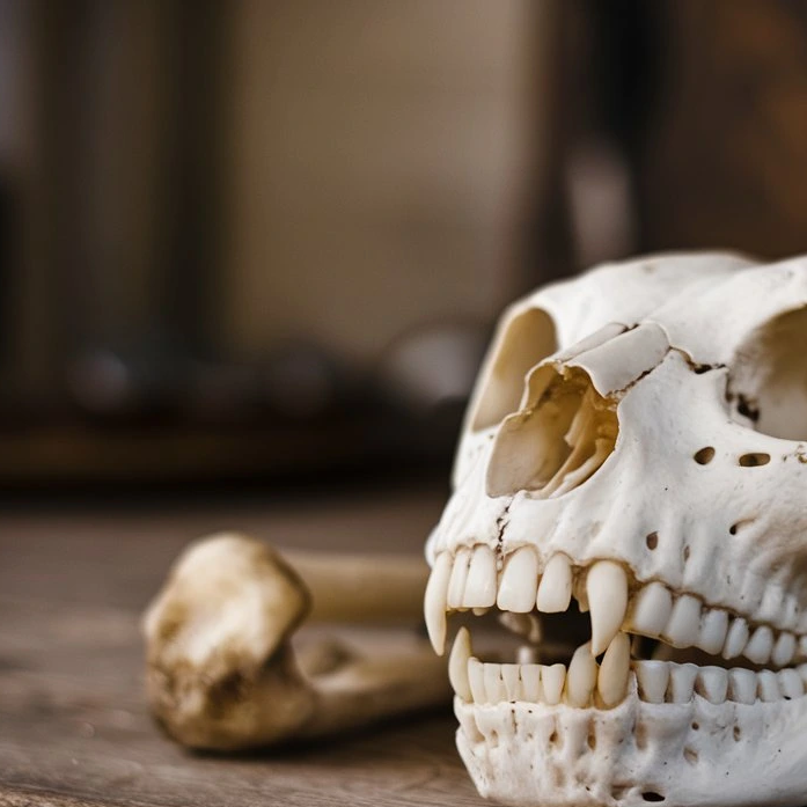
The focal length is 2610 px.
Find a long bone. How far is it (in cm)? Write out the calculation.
Location: (258, 652)
Opposite edges: (148, 652), (417, 637)
Size in pixels = √((417 − 148)² + (652 − 637)²) = 269 px
Physical size ≈ 6.2 cm
Depth = focal length × physical size ÷ size in pixels = 2610 × 6.2 ÷ 269 = 60.2 cm
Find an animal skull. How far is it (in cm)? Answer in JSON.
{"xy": [777, 535], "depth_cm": 55.0}
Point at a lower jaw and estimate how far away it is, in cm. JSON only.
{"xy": [631, 753], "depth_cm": 52.8}
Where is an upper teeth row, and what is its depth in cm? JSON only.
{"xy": [601, 602], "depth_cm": 52.2}
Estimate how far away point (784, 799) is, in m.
0.55
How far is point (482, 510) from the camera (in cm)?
54.2
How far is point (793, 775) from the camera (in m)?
0.55
